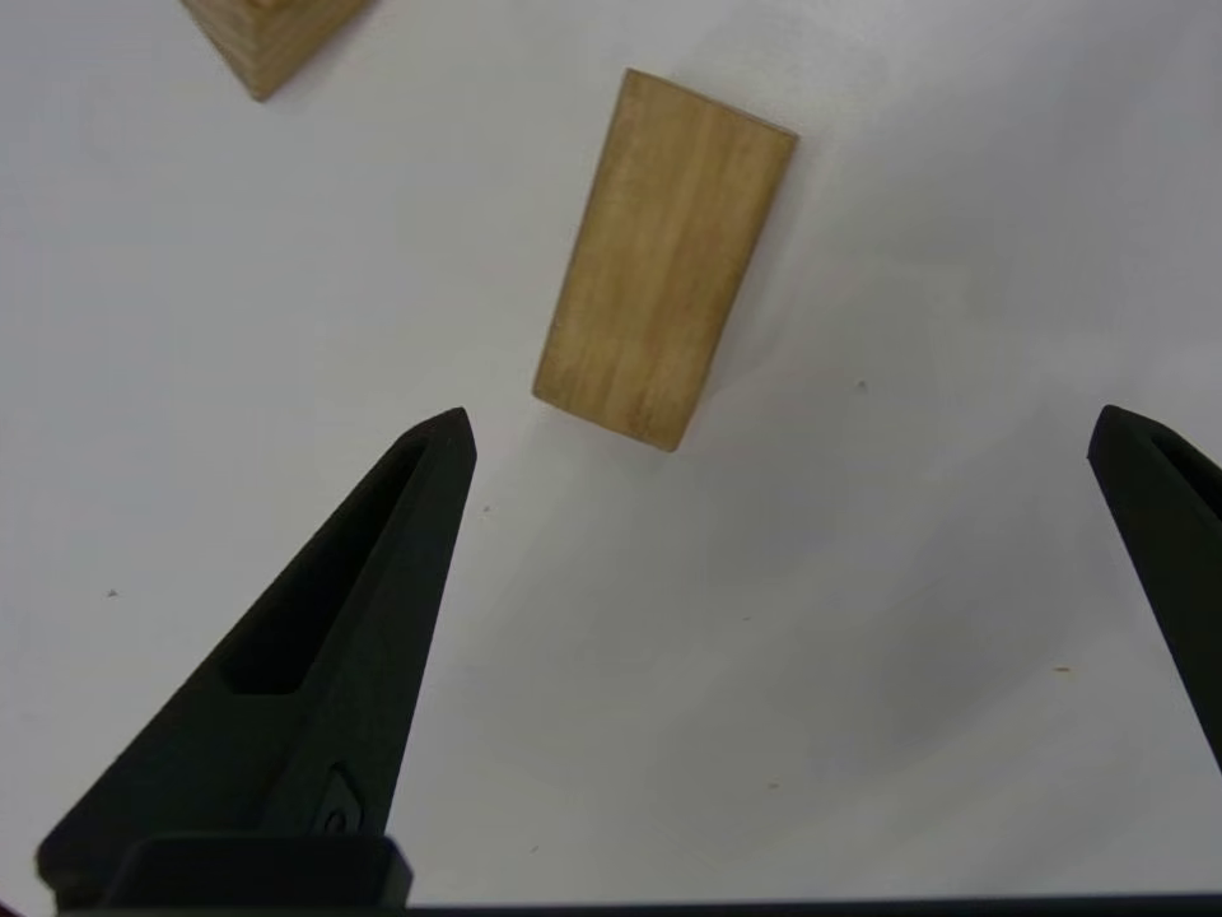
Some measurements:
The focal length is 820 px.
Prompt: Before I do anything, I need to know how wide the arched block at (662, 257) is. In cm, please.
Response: 2.9

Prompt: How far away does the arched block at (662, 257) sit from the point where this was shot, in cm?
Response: 14.0

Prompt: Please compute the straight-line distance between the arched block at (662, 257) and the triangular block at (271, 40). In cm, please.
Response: 8.8

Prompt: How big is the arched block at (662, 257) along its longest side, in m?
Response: 0.059

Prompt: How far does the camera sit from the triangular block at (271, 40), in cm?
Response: 15.2

